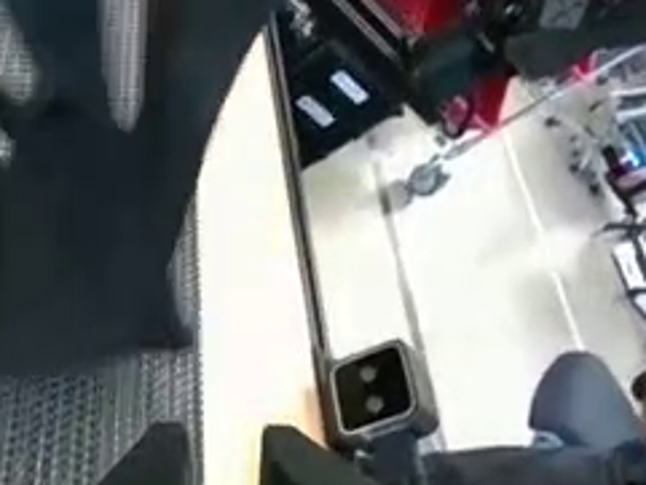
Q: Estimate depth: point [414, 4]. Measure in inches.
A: 36.1 inches
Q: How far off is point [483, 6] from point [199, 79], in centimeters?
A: 74.0 centimeters
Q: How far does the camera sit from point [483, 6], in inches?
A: 34.2 inches
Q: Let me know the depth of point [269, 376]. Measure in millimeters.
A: 445 millimeters
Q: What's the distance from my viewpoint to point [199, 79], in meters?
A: 0.173 meters
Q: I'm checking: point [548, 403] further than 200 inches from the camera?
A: no
